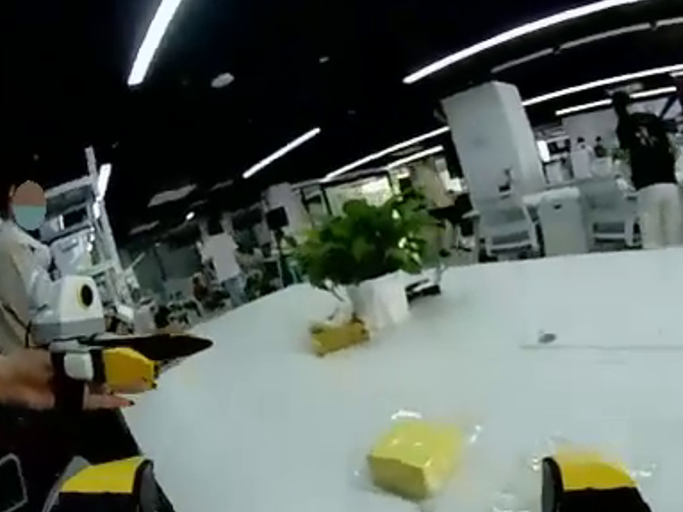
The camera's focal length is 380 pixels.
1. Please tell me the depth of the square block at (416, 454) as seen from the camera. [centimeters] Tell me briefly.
From the viewpoint of this photo, the square block at (416, 454) is 35.0 cm away.
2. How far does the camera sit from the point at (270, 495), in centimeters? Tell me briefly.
From the viewpoint of this photo, the point at (270, 495) is 39.7 cm away.
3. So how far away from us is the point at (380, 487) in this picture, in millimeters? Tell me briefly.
The point at (380, 487) appears at a camera distance of 365 mm.
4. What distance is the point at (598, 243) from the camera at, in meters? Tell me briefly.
Seen from the camera, the point at (598, 243) lies at a depth of 2.655 m.
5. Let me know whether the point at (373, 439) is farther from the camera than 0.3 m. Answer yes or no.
yes
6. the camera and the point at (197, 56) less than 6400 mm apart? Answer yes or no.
yes
